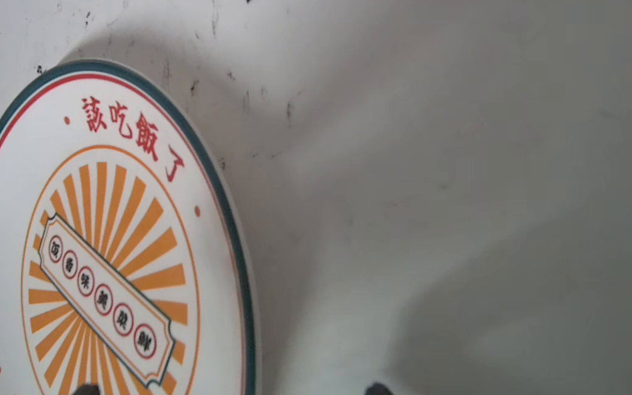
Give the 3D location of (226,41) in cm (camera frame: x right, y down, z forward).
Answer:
(-3.1, -5.0, 13.5)

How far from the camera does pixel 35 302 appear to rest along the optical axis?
0.550ft

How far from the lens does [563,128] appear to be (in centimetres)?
9.9

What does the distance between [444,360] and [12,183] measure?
0.186 m

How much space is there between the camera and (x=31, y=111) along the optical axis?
6.18 inches

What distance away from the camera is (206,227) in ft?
0.419

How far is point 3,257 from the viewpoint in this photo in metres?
0.175

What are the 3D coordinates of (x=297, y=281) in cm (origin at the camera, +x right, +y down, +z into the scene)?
(-0.6, 2.3, 12.4)

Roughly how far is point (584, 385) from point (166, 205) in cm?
11.6

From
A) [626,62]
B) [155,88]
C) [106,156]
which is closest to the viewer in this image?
[626,62]

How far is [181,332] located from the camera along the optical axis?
135 mm

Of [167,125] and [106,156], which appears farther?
[106,156]

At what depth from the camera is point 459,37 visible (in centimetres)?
10.7

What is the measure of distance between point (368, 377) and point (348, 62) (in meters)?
0.079

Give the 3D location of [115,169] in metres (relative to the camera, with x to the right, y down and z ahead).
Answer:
(-0.079, -0.010, 0.149)

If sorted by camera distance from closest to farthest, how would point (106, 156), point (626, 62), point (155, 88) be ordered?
point (626, 62)
point (155, 88)
point (106, 156)

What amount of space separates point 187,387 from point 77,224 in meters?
0.079

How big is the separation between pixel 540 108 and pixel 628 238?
0.029 m

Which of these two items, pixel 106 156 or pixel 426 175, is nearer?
pixel 426 175

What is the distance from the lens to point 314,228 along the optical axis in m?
0.122

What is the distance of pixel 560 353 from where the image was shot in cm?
9.9

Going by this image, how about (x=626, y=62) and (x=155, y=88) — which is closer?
(x=626, y=62)
